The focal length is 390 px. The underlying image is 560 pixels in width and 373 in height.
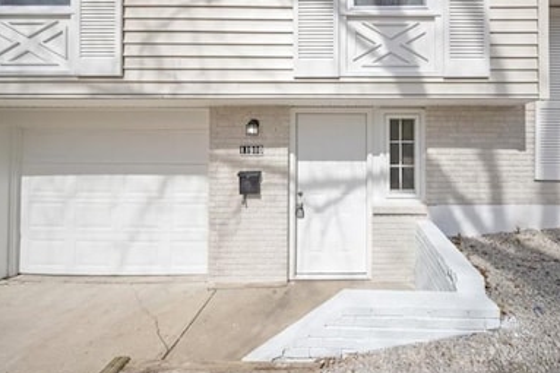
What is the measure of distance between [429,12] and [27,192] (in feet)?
18.2

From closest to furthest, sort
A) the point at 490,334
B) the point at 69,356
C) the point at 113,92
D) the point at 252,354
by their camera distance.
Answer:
the point at 490,334 → the point at 252,354 → the point at 69,356 → the point at 113,92

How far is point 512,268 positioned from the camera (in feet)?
11.6

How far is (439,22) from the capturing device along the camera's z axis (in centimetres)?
383

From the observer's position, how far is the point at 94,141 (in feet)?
18.1

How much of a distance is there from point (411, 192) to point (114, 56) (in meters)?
3.75

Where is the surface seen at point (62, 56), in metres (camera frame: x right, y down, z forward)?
(-2.30, -1.45, 4.53)

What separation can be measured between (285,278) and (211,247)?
974 millimetres

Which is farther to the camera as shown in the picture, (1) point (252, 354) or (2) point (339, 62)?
(2) point (339, 62)

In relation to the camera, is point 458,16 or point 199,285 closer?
point 458,16

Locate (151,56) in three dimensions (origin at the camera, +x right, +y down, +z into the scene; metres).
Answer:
(-1.36, -1.45, 4.40)

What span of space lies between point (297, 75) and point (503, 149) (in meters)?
2.79

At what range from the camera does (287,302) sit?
14.6 feet

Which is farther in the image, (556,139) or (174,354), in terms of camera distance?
(556,139)

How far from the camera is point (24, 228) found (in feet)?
19.1

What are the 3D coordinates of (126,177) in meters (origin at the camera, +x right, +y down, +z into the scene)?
(-1.94, -0.16, 5.50)

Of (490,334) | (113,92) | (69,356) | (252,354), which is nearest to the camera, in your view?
(490,334)

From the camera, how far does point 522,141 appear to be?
4.51 meters

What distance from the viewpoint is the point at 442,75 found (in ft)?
12.7

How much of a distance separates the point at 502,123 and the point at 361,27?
7.20 feet

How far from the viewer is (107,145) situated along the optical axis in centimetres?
551

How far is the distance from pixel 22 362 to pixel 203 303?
1.52m

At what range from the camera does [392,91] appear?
4011 mm
